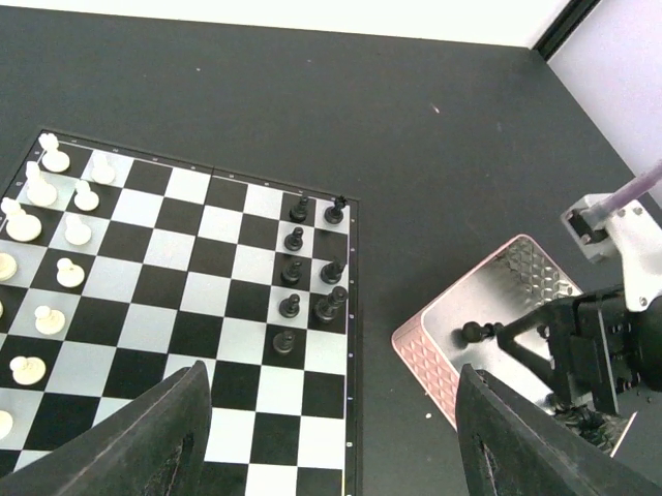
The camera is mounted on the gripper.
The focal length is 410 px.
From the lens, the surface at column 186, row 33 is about forty-six centimetres away.
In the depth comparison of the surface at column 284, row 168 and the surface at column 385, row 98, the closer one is the surface at column 284, row 168.
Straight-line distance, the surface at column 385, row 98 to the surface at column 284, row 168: nineteen centimetres.
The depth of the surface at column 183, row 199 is thirty-three centimetres.
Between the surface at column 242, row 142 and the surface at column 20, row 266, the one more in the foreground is the surface at column 20, row 266.
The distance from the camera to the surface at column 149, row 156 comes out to thirty-four centimetres.
